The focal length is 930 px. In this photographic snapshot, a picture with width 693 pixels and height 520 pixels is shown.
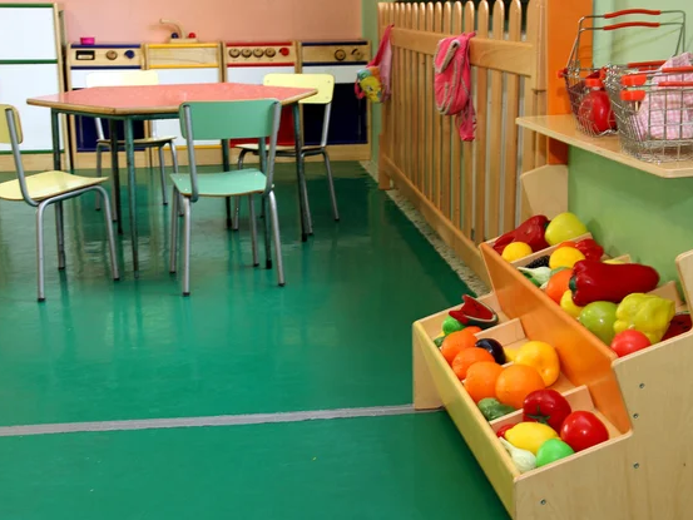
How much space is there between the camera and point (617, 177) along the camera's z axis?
2543mm

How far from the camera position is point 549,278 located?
245 centimetres

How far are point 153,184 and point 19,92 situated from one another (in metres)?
1.44

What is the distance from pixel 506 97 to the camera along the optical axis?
3.50 meters

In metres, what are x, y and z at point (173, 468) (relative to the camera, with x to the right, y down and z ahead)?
(-0.45, 0.55, 2.43)

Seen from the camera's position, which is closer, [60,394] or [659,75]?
[659,75]

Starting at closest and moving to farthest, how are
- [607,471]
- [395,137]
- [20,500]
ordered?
[607,471] < [20,500] < [395,137]

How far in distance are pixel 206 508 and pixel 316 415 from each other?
1.90 feet

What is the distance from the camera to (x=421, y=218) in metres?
5.23

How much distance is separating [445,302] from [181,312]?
1069 millimetres

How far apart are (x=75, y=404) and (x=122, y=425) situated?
243mm

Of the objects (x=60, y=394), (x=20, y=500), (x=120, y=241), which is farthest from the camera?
(x=120, y=241)

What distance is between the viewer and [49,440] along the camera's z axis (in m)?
2.60

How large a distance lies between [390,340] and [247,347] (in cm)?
52

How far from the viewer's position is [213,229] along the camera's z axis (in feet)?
16.7

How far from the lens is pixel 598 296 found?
85.7 inches

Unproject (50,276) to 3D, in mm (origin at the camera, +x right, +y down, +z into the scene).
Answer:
(-1359, 75, 4244)

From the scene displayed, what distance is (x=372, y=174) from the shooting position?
670 centimetres

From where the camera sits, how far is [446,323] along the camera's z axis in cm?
265

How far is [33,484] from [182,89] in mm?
2974

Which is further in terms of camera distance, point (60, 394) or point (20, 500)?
point (60, 394)

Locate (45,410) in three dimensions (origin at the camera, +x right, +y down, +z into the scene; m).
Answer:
(-0.91, 0.46, 2.81)

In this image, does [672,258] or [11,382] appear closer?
[672,258]
